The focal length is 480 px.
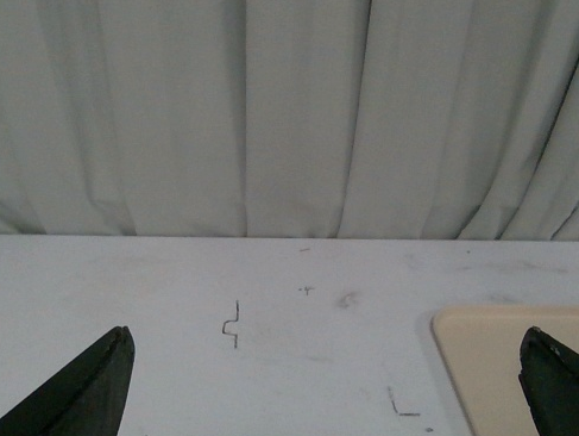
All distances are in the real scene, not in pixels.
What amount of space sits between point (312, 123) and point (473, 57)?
7.00 inches

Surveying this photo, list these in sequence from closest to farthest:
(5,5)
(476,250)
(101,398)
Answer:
(101,398) → (5,5) → (476,250)

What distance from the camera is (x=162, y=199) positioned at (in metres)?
0.570

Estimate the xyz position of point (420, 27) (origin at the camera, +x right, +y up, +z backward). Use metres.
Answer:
(0.125, 0.182, -0.463)

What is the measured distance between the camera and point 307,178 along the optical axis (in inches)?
21.78

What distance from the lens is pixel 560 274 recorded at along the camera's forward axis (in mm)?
575

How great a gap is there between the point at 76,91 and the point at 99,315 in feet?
0.770

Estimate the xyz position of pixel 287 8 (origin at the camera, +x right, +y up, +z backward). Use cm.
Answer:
(-0.2, 19.4, -44.5)

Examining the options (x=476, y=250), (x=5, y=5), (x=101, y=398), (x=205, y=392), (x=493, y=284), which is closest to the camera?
(x=101, y=398)

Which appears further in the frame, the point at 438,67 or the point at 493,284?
the point at 493,284

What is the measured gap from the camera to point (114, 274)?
0.541 meters

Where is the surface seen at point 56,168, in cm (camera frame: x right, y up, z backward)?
(-26.8, 5.7, -53.7)

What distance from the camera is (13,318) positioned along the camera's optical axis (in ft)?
1.545

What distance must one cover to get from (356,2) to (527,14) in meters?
0.174

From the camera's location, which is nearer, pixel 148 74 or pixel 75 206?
pixel 148 74

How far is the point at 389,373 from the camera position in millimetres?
428

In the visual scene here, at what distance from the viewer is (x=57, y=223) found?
594 mm

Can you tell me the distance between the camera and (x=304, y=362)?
436 millimetres

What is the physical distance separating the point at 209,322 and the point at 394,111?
29.1 centimetres

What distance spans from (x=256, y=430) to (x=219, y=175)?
0.941 feet

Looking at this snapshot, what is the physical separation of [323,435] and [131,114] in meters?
0.365

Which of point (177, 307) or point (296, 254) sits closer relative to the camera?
point (177, 307)

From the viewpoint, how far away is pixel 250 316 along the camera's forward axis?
48.9cm
